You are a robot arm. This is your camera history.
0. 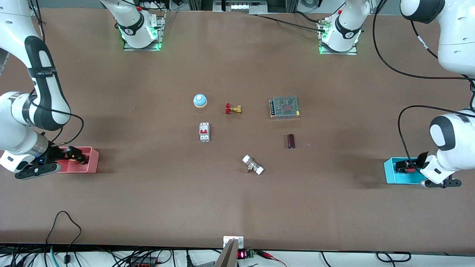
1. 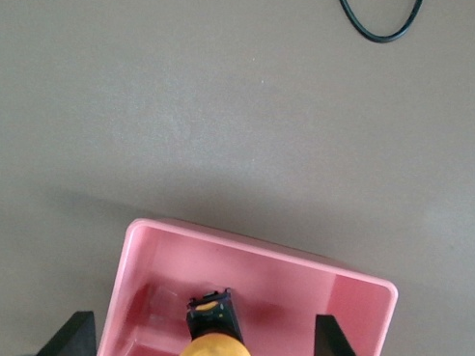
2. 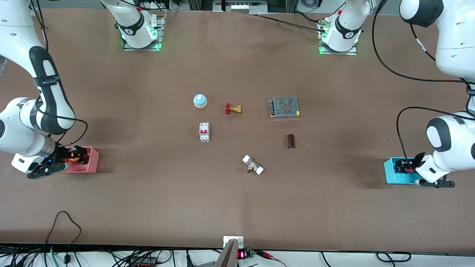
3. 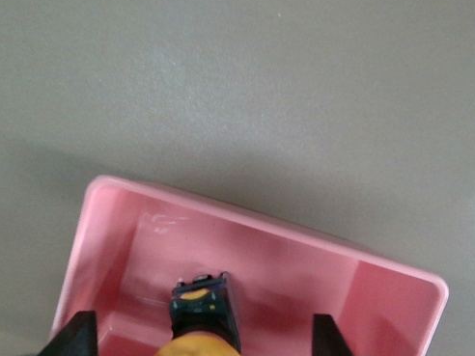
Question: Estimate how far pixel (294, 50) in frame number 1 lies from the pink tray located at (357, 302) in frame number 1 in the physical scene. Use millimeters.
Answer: 169

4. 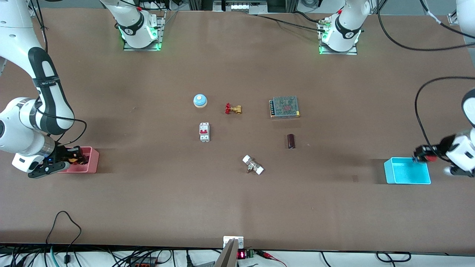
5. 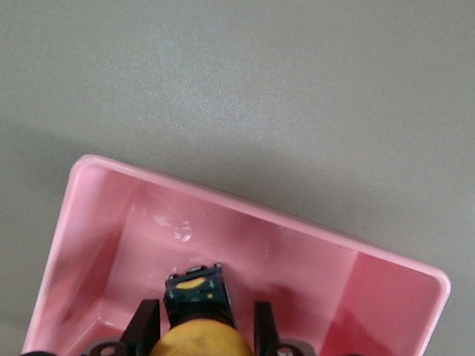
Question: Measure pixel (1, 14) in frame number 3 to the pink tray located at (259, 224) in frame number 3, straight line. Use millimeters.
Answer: 177

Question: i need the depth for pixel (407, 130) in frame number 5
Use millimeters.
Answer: 200

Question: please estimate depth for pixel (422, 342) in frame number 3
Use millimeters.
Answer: 146

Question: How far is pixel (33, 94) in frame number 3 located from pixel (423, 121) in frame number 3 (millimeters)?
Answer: 213

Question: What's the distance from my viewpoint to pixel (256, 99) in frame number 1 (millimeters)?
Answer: 256

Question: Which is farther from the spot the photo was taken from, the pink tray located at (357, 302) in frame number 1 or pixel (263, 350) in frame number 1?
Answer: pixel (263, 350) in frame number 1

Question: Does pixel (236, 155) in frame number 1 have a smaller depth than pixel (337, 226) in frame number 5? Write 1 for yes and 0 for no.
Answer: 0

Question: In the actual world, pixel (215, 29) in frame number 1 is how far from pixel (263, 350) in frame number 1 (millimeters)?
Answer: 225

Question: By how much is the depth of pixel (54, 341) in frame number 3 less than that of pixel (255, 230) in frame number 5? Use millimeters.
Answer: 82

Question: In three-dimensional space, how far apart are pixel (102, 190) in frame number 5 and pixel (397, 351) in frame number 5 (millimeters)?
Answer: 137

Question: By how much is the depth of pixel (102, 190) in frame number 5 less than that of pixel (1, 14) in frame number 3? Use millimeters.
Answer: 43

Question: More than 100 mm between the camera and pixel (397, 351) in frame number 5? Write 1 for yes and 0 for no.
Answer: 1

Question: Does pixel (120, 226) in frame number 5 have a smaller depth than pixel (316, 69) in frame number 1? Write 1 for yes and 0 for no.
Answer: 1

